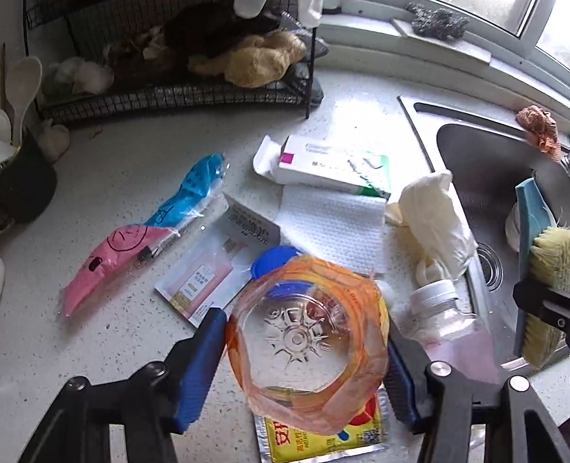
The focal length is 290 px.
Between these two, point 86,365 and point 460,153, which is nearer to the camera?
point 86,365

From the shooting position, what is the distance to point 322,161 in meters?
0.256

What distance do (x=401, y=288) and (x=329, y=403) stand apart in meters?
0.168

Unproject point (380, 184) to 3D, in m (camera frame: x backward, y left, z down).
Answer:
(-0.246, -0.086, -0.043)

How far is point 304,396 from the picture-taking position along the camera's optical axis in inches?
3.30

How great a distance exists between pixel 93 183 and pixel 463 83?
0.593 m

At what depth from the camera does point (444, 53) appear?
351 millimetres

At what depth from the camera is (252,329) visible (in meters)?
0.095

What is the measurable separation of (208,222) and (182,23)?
0.773 ft

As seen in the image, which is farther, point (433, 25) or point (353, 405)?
point (433, 25)

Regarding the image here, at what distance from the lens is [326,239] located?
24.0 centimetres

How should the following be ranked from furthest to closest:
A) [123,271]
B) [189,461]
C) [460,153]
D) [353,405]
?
1. [460,153]
2. [123,271]
3. [189,461]
4. [353,405]

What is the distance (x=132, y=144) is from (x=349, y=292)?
31.3 cm

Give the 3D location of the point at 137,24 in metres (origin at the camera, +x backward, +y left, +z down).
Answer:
(-0.273, 0.205, -0.283)

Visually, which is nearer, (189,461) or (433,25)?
(189,461)

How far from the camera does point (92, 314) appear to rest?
0.199 m

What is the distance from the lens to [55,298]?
201 mm

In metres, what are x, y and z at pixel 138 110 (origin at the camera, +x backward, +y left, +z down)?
(-0.325, 0.200, -0.164)

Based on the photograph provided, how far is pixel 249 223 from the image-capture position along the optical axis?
246 millimetres

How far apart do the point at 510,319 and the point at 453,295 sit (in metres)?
0.386

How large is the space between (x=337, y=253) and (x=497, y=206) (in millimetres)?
516

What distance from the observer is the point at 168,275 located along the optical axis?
0.724ft

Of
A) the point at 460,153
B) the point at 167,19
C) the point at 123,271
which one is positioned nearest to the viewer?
the point at 123,271
